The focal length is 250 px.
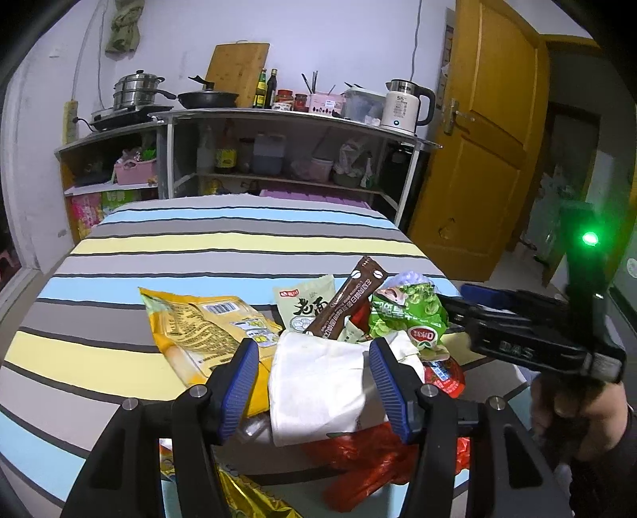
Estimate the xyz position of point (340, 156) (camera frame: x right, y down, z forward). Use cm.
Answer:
(12.2, -58.8, 107.3)

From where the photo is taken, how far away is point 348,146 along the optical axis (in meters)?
0.990

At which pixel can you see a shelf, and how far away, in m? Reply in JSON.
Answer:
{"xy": [278, 116], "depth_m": 0.765}

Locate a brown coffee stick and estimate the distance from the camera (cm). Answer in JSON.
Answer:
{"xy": [346, 303], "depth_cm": 17.7}

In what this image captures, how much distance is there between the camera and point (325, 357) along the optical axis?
120mm

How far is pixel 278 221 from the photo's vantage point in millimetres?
394

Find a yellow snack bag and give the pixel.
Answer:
[199, 330]

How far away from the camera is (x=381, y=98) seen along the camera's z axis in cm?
85.7

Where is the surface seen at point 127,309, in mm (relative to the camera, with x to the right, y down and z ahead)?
(-187, 31, 189)

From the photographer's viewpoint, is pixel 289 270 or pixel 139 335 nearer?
pixel 139 335

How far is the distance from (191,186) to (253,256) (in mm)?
1069

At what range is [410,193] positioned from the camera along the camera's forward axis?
112.9 cm

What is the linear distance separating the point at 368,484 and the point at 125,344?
209mm

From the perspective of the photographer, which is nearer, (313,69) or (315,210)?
(315,210)

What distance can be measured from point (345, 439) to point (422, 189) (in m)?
1.170

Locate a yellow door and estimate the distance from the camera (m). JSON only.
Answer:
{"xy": [477, 151], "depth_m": 0.898}

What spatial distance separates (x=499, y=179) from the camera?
3.268 ft

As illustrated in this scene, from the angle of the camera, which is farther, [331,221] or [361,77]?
[361,77]

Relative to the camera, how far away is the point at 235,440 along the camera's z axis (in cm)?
12.6

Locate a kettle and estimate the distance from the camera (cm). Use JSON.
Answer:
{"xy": [406, 105], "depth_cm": 71.8}

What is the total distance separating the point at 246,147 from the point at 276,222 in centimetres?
93.0

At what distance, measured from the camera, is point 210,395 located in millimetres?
72

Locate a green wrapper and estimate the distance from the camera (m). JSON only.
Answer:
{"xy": [410, 315], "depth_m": 0.150}
